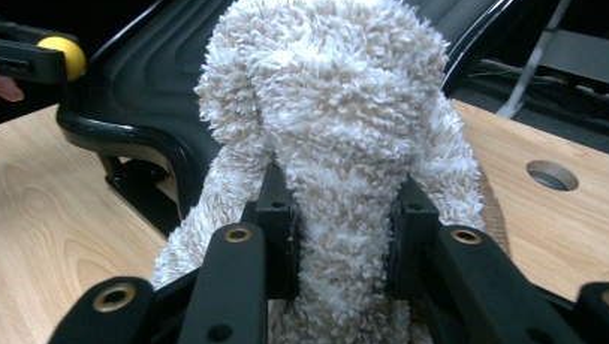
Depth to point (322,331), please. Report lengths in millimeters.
Approx. 83 millimeters.
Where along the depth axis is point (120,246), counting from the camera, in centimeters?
Approx. 28.1 centimeters.
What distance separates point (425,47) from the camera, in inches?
Approx. 3.4 inches.
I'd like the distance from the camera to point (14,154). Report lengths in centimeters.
Approx. 36.6 centimeters.
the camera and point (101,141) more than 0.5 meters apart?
Nope.
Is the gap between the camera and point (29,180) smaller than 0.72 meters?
Yep.
